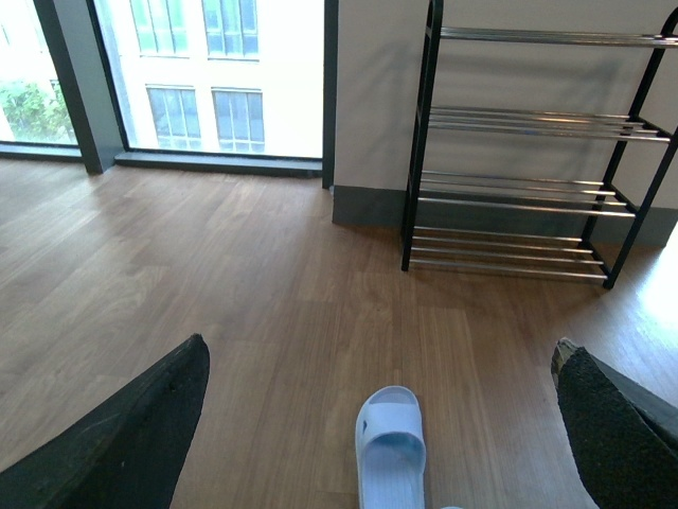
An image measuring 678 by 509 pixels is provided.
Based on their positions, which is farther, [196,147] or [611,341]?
[196,147]

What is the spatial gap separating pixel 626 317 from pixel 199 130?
1620 millimetres

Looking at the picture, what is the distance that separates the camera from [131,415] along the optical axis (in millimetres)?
71

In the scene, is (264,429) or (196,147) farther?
(196,147)

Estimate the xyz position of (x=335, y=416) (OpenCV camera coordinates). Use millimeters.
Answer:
(-5, 247, 667)

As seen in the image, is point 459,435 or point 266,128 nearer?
point 459,435

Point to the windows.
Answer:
[211, 75]

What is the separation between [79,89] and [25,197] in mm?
420

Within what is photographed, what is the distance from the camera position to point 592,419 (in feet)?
0.272

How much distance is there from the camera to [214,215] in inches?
50.02

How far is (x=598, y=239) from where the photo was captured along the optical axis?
114.3cm

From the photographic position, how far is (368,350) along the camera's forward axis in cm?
78.4

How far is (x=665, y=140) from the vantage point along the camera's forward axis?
0.817 m

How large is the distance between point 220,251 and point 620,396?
107.3cm

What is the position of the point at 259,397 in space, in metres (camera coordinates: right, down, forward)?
(-0.132, 0.226, 0.696)

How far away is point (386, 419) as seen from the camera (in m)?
0.579

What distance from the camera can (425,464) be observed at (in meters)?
0.598

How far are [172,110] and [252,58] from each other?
41.5 cm
